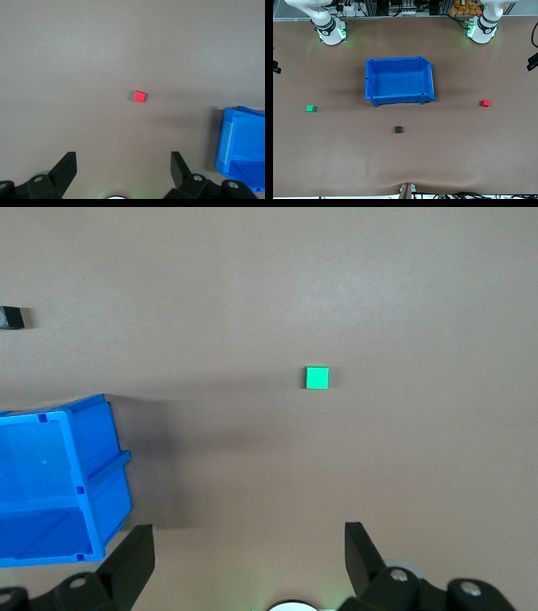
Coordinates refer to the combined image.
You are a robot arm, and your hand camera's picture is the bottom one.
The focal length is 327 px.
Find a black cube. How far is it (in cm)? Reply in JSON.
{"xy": [12, 318], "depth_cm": 55.7}
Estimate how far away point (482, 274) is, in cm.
52.1
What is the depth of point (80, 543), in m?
0.54
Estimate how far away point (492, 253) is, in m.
0.51
